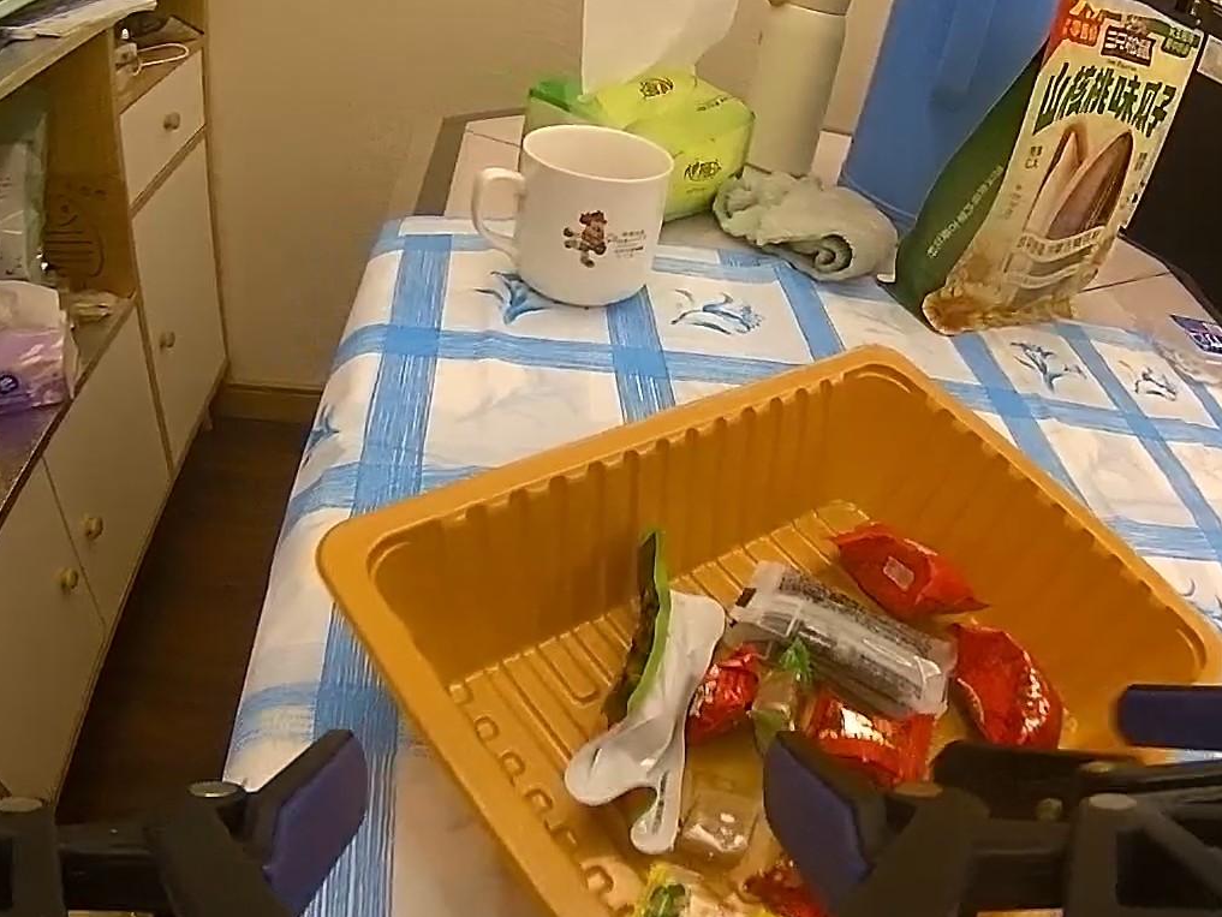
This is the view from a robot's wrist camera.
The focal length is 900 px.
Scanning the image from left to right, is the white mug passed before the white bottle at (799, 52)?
yes

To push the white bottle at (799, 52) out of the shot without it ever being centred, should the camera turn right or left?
left

